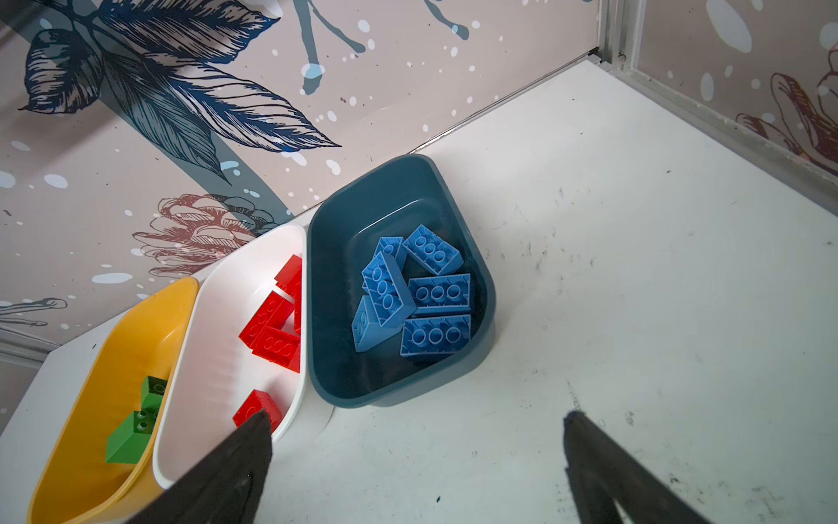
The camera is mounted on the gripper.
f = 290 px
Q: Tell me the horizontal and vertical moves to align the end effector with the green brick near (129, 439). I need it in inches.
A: 12.7in left, 9.1in down
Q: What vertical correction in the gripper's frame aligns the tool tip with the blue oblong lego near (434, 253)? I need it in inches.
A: 1.8in down
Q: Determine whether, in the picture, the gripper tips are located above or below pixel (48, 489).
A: Above
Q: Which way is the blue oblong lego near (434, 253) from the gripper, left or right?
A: Right
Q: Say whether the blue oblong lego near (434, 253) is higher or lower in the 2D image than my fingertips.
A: Higher
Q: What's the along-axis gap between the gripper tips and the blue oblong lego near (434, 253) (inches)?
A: ~8.3in
